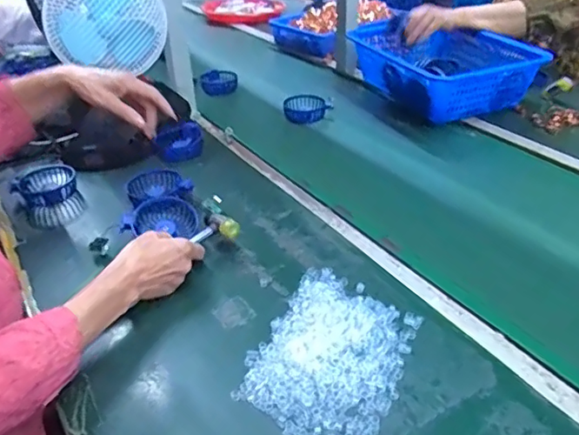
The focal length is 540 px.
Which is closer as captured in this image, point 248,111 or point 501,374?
point 501,374

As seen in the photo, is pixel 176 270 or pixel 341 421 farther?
pixel 176 270

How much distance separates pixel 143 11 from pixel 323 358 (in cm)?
73.3

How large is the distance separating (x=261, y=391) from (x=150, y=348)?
154 millimetres

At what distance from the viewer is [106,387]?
0.59 m

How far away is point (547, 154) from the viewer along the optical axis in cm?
95.6

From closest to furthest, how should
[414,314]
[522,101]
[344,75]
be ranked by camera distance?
1. [414,314]
2. [522,101]
3. [344,75]

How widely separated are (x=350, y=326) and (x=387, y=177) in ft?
1.77

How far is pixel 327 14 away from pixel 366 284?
3.222 feet

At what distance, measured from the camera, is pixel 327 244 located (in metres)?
0.76

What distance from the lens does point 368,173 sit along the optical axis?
1.12 m

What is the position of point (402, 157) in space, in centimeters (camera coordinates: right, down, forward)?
(22.7, -12.0, 109.8)

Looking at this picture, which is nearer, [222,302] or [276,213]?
[222,302]

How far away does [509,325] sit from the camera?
0.99m

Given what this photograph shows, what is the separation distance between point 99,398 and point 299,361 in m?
0.21

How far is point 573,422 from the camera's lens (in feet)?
1.71

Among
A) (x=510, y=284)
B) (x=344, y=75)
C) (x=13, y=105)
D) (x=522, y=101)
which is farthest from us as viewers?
(x=344, y=75)

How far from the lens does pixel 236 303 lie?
0.68m

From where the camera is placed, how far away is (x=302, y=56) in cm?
144.2

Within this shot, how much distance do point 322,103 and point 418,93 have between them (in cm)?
19.3

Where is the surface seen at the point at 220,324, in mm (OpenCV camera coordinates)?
(-83, 128, 651)

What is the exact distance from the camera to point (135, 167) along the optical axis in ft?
3.12

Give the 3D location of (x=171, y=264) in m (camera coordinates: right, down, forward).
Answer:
(-0.144, 0.058, 0.664)
